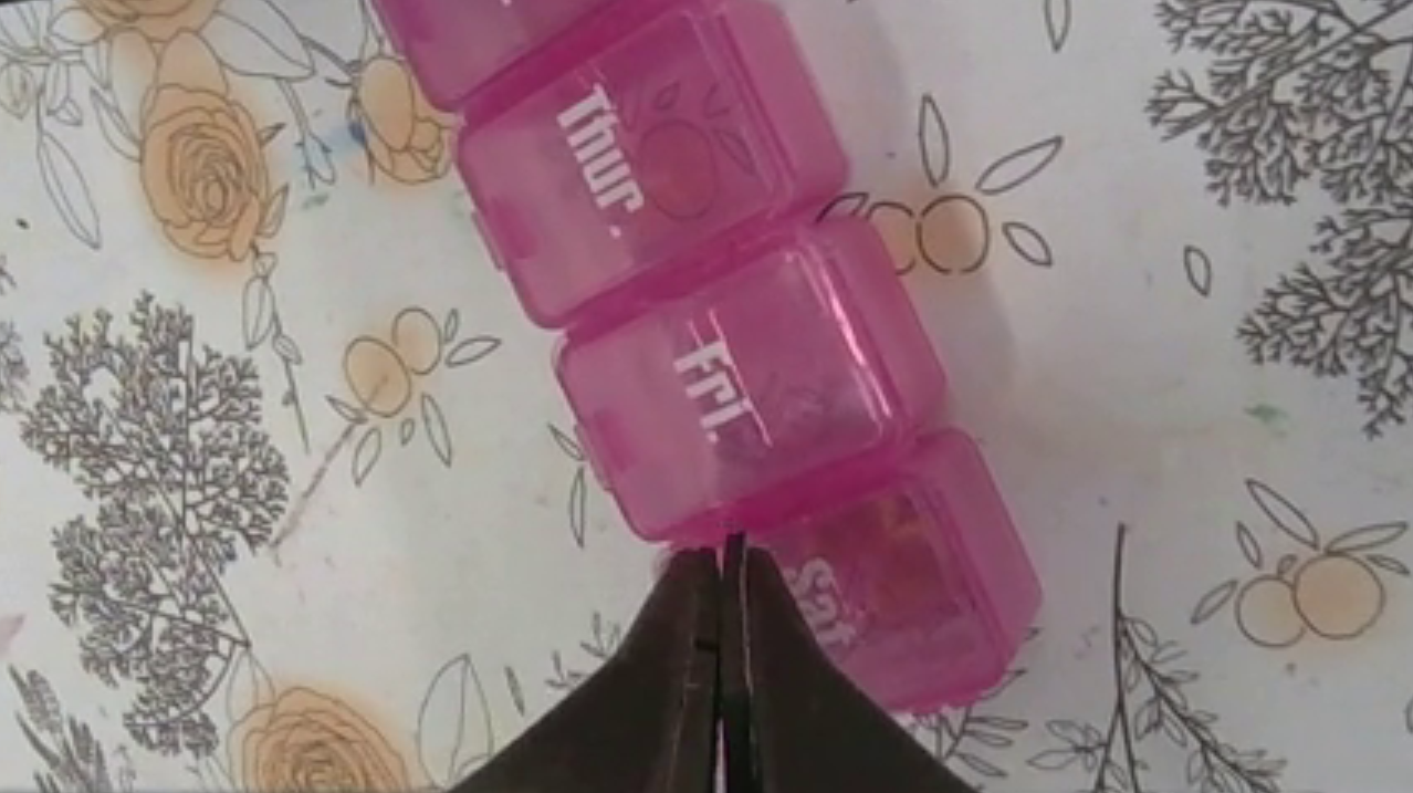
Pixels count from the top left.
### Report the longest visible dimension of the pink pill organiser at column 651, row 147.
A) 0.364 metres
B) 0.178 metres
C) 0.042 metres
D) 0.087 metres
C

### Would you mind estimating how wide the pink pill organiser at column 651, row 147 is? [m]
0.027 metres

### What's the distance to the pink pill organiser at column 651, row 147 from the camera position?
A) 0.304 metres
B) 0.637 metres
C) 0.069 metres
D) 0.145 metres
D

